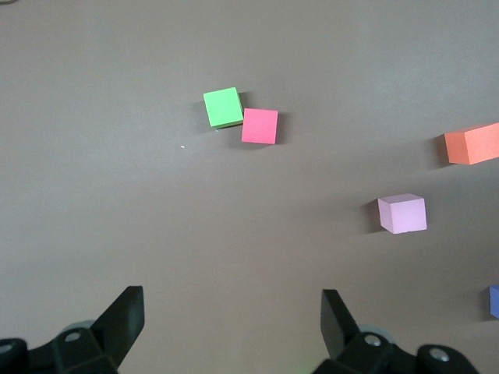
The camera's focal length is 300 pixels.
Drawing a vertical divider line midway between the orange-red block at (473, 144) and the pink block at (260, 121), which side of it is the orange-red block at (473, 144) on, left or right?
Right.
After swapping the positions of the orange-red block at (473, 144) and the pink block at (260, 121) in an editor, which side of the pink block at (260, 121) is the orange-red block at (473, 144) on, right or left?
Left.
